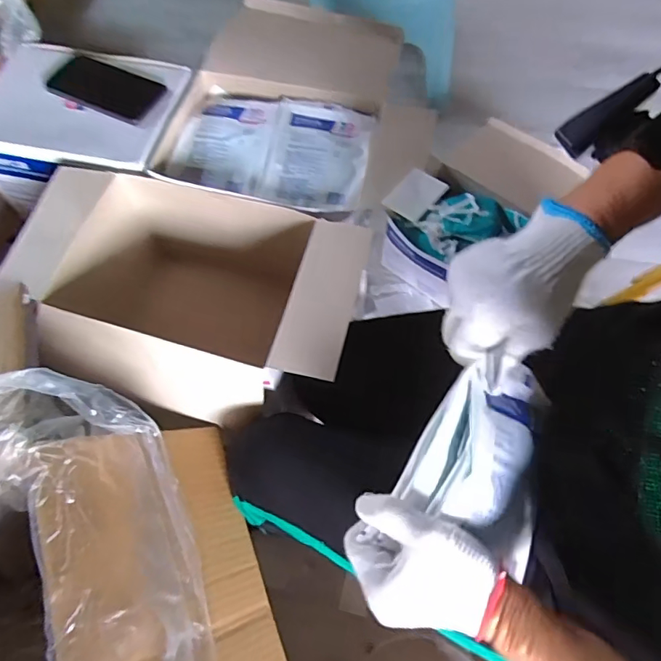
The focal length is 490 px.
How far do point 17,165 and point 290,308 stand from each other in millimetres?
457

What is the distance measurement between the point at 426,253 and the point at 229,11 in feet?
3.896

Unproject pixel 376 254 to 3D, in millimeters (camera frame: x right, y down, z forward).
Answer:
(111, -183, 1191)

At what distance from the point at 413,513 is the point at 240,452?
0.224 metres

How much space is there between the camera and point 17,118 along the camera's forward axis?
66.6 cm

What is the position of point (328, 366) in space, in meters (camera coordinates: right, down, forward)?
(-0.002, 0.036, 0.495)

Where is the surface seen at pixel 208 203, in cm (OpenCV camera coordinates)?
(-15.2, -15.8, 61.3)

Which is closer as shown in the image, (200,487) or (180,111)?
(200,487)

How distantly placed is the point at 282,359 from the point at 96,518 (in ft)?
0.693

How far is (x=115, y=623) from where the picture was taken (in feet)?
1.220

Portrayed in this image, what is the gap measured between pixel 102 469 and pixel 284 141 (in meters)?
0.457

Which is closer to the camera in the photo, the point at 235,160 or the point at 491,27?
the point at 235,160

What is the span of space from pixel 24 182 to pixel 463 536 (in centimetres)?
73.2

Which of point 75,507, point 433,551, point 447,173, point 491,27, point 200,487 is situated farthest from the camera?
point 491,27

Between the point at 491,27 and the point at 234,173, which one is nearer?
the point at 234,173

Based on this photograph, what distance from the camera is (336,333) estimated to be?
1.713 ft

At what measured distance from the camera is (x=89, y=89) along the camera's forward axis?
678 millimetres

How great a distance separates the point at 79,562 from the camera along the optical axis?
0.385 meters

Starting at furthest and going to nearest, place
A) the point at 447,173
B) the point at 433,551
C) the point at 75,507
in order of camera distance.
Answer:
the point at 447,173
the point at 75,507
the point at 433,551

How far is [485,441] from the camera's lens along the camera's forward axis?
36.4 cm

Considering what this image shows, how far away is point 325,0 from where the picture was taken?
121.9cm

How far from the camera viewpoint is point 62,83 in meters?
0.683

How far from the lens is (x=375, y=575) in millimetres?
340
